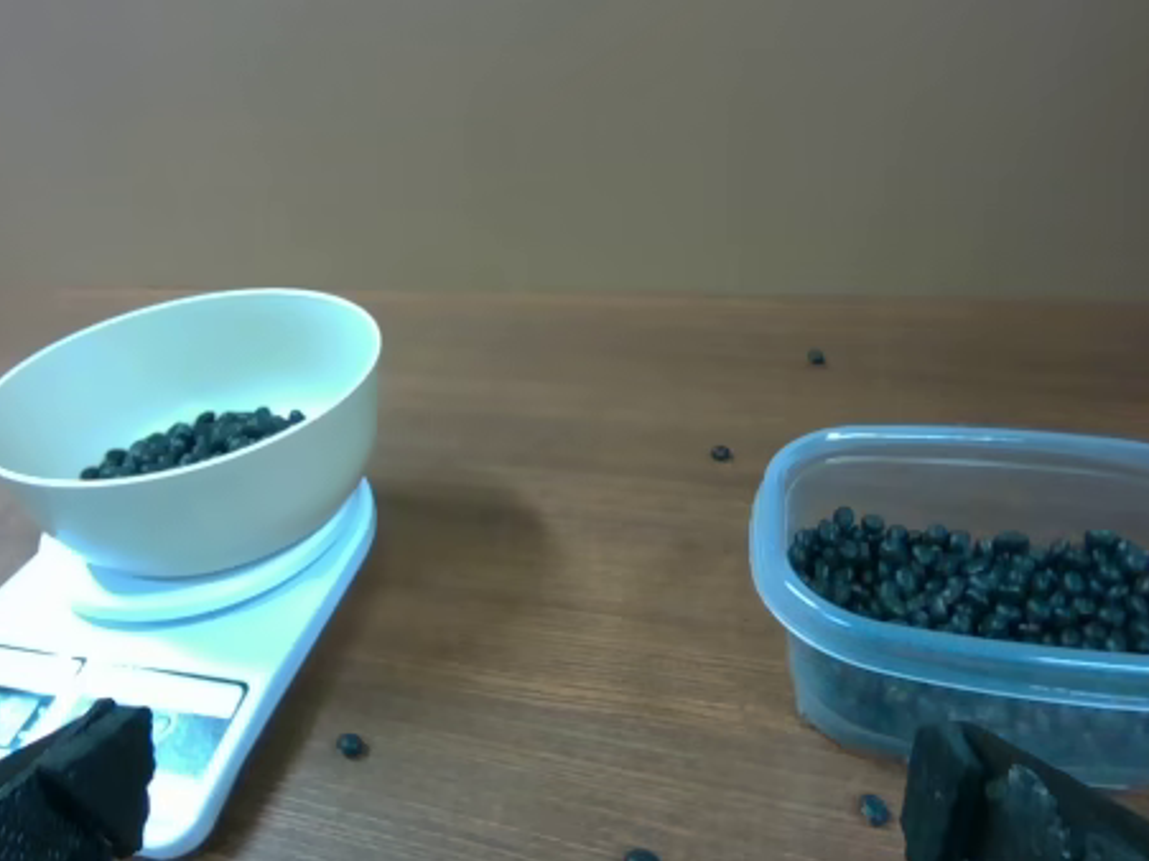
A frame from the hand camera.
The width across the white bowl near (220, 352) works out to 13 centimetres.
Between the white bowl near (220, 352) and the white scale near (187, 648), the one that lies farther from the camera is the white bowl.
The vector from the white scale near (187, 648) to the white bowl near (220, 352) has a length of 16 centimetres.
